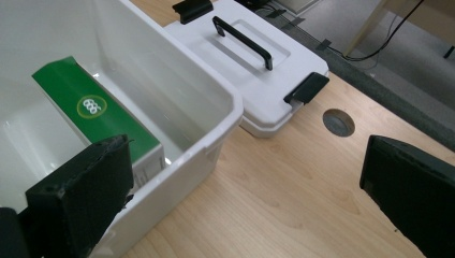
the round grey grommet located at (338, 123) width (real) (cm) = 4.8
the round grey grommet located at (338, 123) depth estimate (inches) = 13.7
